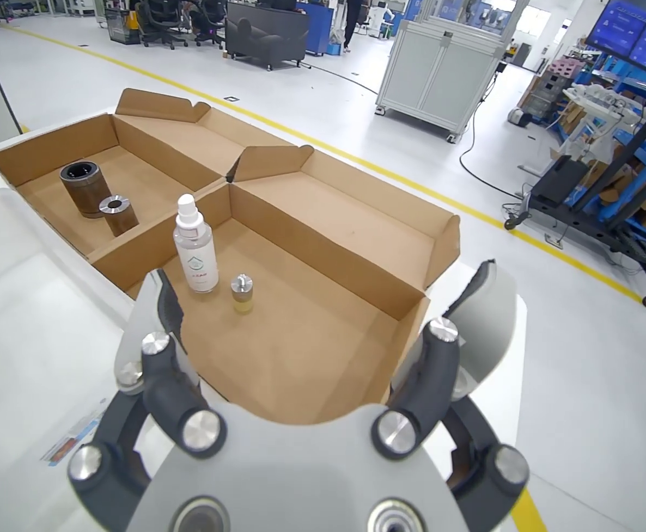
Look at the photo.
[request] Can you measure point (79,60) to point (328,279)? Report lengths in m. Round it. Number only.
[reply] 3.76
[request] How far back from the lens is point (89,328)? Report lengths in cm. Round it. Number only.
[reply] 28
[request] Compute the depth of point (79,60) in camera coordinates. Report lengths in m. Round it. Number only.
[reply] 2.24
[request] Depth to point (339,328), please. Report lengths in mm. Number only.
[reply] 344
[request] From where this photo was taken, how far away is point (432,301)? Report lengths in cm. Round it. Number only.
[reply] 41
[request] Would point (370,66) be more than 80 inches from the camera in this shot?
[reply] Yes.
